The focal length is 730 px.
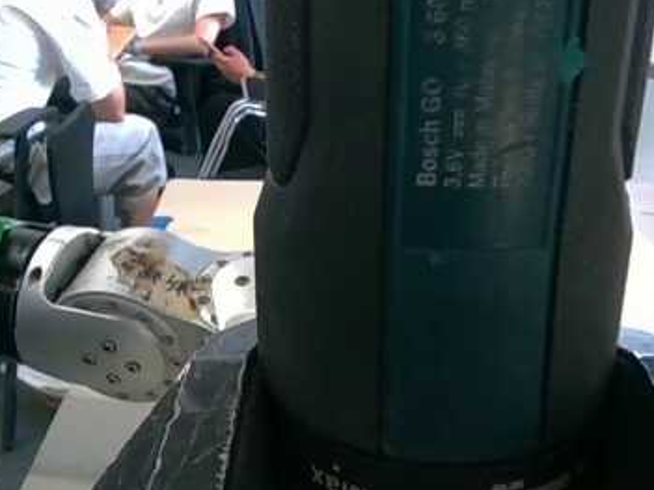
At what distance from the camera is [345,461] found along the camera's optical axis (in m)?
0.071

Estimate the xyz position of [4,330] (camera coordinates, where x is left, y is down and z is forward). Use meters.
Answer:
(0.120, 0.032, 0.281)

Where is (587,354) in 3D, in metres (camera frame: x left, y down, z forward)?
(-0.025, 0.011, 0.069)

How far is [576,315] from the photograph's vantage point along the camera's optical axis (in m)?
0.066

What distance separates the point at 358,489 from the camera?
72mm

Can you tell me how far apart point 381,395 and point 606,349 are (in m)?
0.023

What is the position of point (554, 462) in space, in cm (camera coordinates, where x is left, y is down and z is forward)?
(-2.3, 2.2, 7.1)

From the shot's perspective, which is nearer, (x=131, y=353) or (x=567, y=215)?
(x=567, y=215)

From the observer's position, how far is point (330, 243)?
0.213 feet

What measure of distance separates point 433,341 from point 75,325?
233 millimetres

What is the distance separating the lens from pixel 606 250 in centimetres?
6.5

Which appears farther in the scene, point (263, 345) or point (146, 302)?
point (146, 302)

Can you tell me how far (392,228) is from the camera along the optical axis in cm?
6.2

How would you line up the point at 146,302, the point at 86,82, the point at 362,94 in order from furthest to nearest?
the point at 86,82, the point at 146,302, the point at 362,94

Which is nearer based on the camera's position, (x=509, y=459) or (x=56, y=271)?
(x=509, y=459)

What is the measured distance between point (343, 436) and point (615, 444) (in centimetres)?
3.0

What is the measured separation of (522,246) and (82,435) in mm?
281

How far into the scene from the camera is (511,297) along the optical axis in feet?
0.207

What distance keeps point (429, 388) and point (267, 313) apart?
0.061ft

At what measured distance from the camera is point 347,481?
0.237 ft

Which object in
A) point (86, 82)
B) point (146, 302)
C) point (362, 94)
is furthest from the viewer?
point (86, 82)

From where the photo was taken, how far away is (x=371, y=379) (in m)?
0.067
